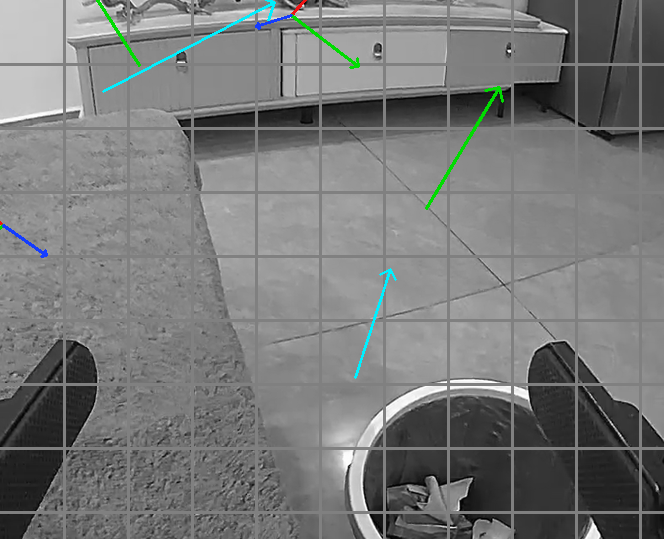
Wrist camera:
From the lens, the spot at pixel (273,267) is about 1.11 m away.
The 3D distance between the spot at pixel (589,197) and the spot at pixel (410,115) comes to 0.75 m.
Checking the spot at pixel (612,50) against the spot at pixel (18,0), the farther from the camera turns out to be the spot at pixel (612,50).
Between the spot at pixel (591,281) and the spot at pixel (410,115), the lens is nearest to the spot at pixel (591,281).
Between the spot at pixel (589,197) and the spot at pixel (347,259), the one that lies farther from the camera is the spot at pixel (589,197).
